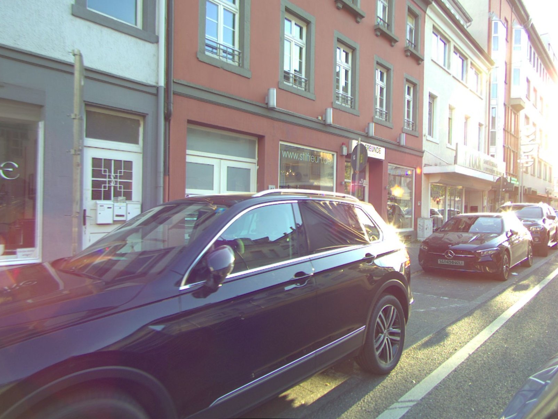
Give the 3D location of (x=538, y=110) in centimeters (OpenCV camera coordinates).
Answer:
(2387, -878, 3304)

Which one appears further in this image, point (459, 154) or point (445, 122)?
point (445, 122)

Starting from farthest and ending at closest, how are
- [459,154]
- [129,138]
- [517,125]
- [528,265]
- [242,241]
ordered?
[517,125] → [459,154] → [528,265] → [129,138] → [242,241]

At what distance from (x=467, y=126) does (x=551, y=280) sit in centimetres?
1433

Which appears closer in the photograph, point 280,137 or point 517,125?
point 280,137

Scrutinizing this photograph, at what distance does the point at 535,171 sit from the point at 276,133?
33.2m

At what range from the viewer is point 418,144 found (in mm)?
14628

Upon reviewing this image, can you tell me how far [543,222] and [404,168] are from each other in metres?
5.46

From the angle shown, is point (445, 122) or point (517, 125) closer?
point (445, 122)

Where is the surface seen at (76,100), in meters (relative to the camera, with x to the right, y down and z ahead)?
(-2.02, -1.04, 3.34)

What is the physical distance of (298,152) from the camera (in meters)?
11.0

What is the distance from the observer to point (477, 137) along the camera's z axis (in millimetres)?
20312

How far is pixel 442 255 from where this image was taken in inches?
323

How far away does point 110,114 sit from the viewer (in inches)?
235

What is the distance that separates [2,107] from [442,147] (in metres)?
16.5

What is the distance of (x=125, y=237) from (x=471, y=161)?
52.8ft

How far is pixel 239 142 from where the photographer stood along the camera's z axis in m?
8.22

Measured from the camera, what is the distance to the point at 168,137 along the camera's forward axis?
654 centimetres

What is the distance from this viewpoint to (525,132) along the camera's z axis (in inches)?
1140

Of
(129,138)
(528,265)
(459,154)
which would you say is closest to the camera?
(129,138)

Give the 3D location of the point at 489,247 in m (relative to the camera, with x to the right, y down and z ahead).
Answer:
(4.47, 0.77, 7.61)

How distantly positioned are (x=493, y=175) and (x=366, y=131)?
10.2m

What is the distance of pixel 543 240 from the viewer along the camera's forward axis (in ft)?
38.3
